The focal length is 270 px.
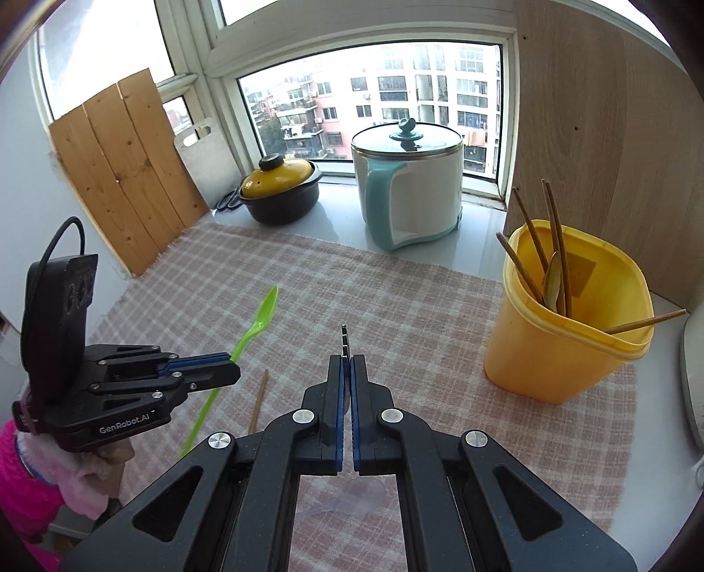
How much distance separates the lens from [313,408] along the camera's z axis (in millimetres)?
88

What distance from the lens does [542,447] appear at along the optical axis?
0.607ft

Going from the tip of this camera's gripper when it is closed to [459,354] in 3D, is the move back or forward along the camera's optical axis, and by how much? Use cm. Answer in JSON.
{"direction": "forward", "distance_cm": 14.8}

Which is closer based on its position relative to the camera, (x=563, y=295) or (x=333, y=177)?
(x=563, y=295)

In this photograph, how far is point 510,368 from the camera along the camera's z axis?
0.205 m

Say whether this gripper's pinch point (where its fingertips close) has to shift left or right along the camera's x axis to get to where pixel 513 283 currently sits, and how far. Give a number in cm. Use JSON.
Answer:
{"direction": "right", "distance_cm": 11.3}

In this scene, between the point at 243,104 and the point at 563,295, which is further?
the point at 243,104

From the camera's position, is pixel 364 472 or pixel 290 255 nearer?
pixel 364 472

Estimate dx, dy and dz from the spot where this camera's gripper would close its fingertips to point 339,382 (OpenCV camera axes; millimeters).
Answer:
(-4, -2, -27)

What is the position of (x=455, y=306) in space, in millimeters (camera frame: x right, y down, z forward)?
(133, 17, 316)

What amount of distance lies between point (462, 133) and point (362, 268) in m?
0.345

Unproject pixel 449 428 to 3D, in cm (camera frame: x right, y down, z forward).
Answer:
(9.9, 13.2, 22.7)

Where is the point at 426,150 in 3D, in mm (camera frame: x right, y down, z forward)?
(98, -177, 293)

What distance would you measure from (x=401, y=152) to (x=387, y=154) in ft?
0.057

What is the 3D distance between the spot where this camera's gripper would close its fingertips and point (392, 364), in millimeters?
169

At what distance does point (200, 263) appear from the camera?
48.0cm

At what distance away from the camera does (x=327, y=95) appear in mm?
491

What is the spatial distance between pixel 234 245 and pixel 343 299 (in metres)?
0.274

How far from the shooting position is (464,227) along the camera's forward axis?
41.7 centimetres

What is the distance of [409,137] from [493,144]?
21.9 centimetres

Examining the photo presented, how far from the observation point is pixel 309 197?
1.598 ft

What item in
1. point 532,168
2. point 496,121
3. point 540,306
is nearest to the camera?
point 540,306

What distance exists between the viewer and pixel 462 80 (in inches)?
13.51

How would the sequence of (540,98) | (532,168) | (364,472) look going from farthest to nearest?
(532,168)
(540,98)
(364,472)

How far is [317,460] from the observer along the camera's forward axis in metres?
0.066

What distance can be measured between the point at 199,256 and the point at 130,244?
7.92 inches

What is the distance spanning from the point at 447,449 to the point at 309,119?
2.265 feet
